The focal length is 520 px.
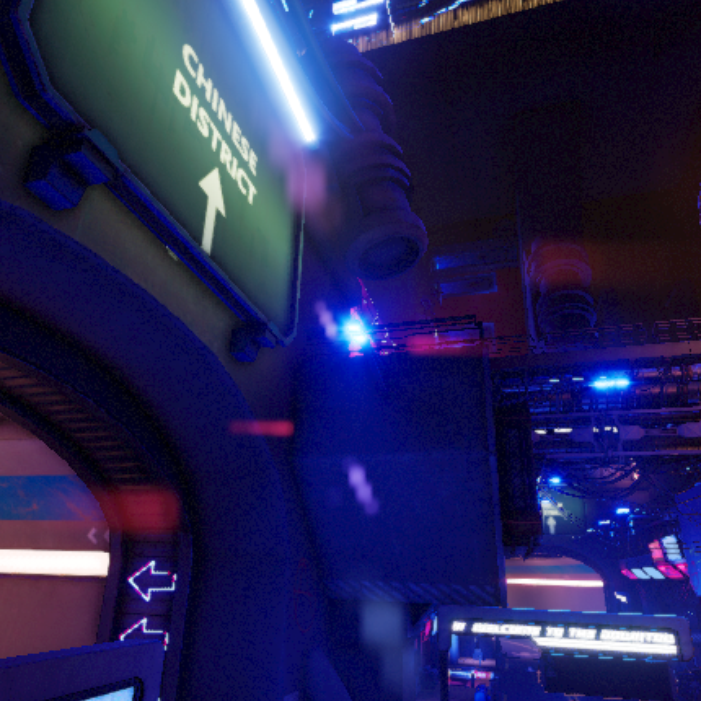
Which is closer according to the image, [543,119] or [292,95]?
[292,95]

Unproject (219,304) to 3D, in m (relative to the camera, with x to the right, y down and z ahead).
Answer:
(-2.62, -0.88, 10.45)

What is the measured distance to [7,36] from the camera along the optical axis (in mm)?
5646

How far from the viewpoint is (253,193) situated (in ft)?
36.2

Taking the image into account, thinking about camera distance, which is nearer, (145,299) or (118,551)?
(145,299)

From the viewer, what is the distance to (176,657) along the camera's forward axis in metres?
11.9

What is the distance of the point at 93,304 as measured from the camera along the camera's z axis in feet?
28.3

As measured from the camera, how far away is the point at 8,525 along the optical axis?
14.7m

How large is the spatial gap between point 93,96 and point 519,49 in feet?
255

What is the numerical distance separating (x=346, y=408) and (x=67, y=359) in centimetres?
648

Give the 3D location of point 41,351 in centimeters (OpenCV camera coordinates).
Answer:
(-552, 5, 925)

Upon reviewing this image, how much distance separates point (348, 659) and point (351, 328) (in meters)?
10.2

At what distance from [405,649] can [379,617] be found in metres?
1.45

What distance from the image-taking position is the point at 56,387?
9.77m

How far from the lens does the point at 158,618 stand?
12.7 meters

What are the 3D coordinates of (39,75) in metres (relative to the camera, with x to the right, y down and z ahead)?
(-3.27, -2.86, 5.70)

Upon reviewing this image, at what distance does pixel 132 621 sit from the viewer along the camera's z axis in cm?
1284

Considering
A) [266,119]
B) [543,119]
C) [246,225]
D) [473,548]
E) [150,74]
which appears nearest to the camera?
[150,74]

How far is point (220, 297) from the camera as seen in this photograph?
966cm

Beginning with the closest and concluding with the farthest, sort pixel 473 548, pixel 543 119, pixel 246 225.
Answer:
1. pixel 246 225
2. pixel 473 548
3. pixel 543 119

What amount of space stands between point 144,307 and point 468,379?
767 centimetres

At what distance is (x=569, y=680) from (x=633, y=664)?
4.49ft

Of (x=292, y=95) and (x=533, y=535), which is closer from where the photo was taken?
(x=292, y=95)
